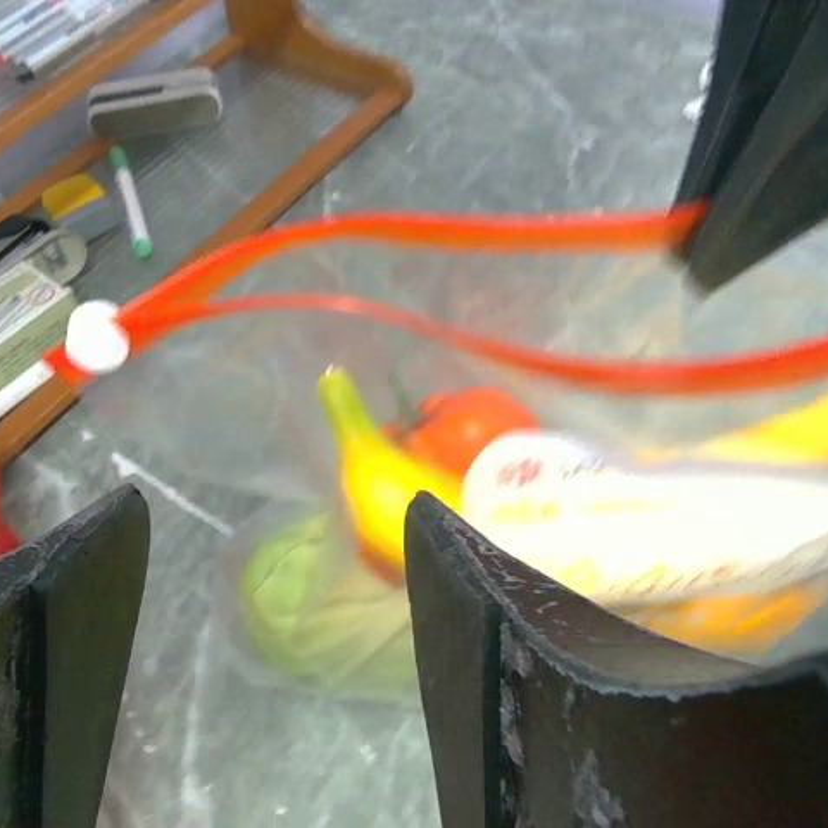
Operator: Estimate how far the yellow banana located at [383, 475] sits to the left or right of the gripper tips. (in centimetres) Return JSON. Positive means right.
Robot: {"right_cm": 2.9}
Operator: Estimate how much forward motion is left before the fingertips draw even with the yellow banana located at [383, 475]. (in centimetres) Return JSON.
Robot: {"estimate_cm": 4.5}
